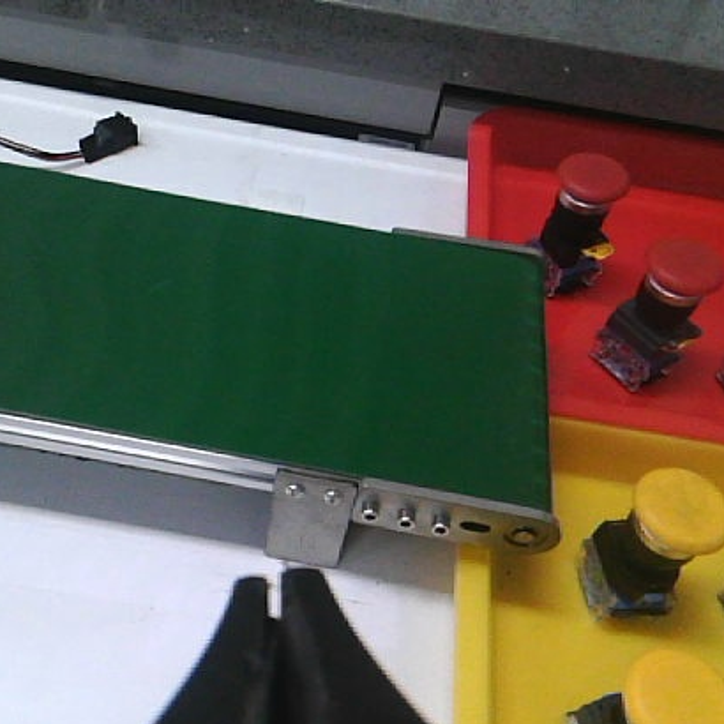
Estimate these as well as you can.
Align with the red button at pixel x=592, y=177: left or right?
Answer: Right.
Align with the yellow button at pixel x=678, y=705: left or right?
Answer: Right.
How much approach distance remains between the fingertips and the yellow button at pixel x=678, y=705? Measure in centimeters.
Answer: Around 13.9 centimeters.
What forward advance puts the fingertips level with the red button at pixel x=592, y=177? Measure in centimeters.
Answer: Around 37.8 centimeters.
